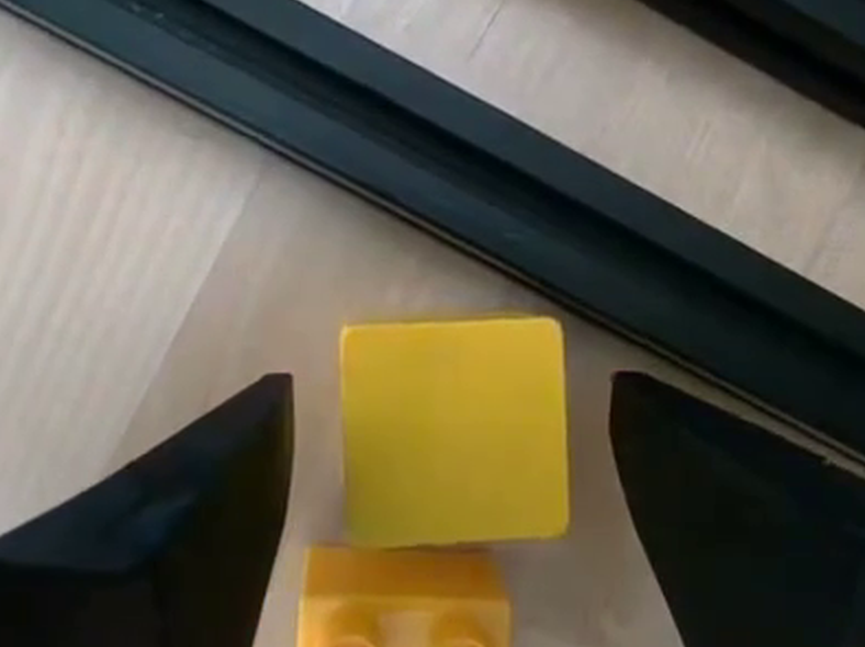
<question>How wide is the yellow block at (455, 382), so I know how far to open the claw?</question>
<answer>Close to 2.8 cm.</answer>
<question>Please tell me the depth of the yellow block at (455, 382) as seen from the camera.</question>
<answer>Roughly 9.0 cm from the viewpoint.</answer>
